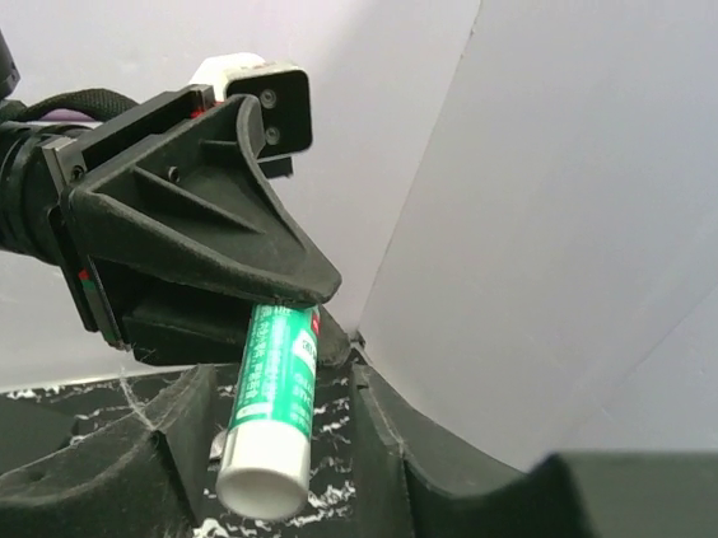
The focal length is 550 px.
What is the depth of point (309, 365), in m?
0.140
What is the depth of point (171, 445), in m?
0.100
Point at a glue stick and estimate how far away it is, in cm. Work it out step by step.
Location: (271, 396)
Endpoints: (232, 410), (312, 416)
Span in the image = sqrt((312 - 232)^2 + (416 - 410)^2) = 80 px
Physical span ≈ 1.8 cm
Depth = focal length * physical span / span in the image = 550 * 1.8 / 80 = 12.4 cm
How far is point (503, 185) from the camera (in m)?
0.700
